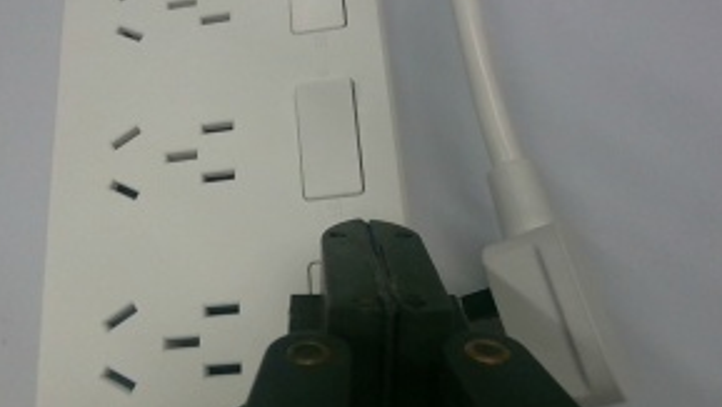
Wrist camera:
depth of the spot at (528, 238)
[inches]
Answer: Roughly 4.2 in
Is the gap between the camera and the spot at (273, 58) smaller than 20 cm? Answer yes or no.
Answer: Yes
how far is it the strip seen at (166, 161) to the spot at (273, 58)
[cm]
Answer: Roughly 3.7 cm
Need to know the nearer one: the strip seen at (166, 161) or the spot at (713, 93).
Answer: The strip seen at (166, 161)
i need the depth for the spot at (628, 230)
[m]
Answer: Roughly 0.138 m
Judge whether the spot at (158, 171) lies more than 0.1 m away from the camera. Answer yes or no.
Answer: Yes
